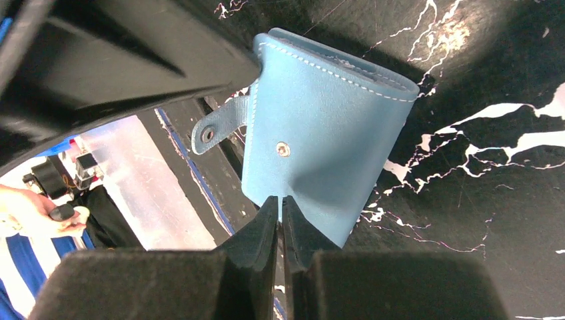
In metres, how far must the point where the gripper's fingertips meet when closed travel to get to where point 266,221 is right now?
0.04

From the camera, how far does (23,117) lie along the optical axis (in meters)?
0.09

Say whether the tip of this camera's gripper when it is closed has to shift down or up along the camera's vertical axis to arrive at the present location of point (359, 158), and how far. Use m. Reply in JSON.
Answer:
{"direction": "up", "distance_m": 0.021}

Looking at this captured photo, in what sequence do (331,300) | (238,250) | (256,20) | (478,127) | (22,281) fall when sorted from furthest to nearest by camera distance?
(22,281) > (256,20) > (478,127) > (238,250) > (331,300)

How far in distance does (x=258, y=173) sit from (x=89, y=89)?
0.304 ft

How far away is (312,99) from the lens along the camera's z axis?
12.6 cm

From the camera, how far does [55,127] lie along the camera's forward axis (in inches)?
3.87

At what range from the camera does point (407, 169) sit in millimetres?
133

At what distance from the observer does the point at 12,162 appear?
0.10m

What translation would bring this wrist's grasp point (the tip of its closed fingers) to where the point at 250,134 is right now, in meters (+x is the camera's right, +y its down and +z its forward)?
(-0.016, -0.035, 0.010)

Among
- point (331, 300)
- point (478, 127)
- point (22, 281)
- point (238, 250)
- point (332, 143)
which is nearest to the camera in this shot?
point (331, 300)

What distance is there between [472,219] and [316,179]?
0.231 ft

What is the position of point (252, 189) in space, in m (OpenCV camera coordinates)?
(-0.019, 0.017, 0.181)

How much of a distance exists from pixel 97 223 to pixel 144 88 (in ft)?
2.98

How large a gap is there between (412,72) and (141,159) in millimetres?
372

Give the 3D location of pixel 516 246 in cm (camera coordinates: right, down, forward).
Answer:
(9.5, 3.4, 11.6)

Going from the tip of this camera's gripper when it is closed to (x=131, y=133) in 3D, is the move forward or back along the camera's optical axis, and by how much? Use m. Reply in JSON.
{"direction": "forward", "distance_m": 0.222}

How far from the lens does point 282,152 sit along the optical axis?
0.495 feet

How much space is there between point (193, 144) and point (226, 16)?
3.01 inches

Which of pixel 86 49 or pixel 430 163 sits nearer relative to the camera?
pixel 86 49

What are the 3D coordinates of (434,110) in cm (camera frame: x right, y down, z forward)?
(6.0, -2.1, 11.4)

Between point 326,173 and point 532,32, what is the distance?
0.289ft

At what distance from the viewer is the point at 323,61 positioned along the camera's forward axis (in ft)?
0.38

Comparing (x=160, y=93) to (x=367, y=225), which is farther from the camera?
(x=367, y=225)

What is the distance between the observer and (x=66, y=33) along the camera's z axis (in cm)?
8.5

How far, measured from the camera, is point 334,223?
15.4 cm

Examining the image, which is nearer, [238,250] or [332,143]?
[238,250]
